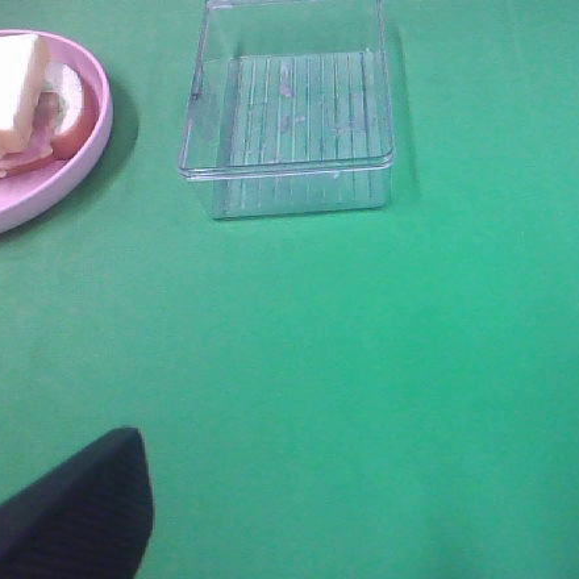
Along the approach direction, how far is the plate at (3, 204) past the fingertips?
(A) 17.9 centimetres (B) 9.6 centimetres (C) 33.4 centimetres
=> C
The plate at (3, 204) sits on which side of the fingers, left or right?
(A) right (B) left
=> B
